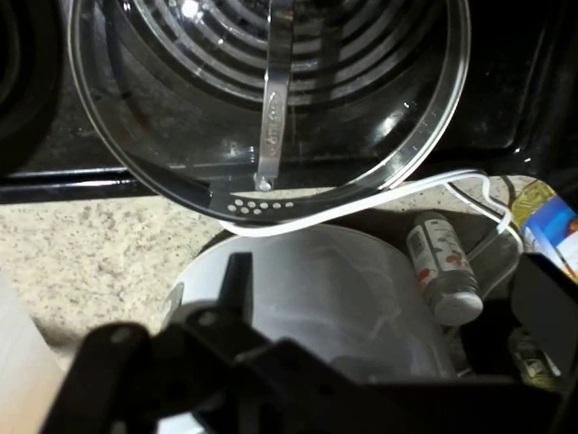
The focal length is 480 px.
(1) Find the distance between the white rice cooker at pixel (320, 286) and pixel (39, 7).
Solution: Approx. 25.6 cm.
(2) How far off is pixel (419, 298) from pixel (471, 63)?
Solution: Approx. 18.5 cm.
(3) I'd like to know the distance between pixel (291, 92) and pixel (226, 30).
Solution: Approx. 5.7 cm.
(4) Depth-wise, which is further back, the white rice cooker at pixel (320, 286) or pixel (471, 63)?
Solution: The white rice cooker at pixel (320, 286).
(5) Pixel (291, 92) — depth?
Solution: Approx. 32.0 cm.
(6) What's the distance from my viewpoint to pixel (442, 325)?
Solution: Approx. 41.7 cm.
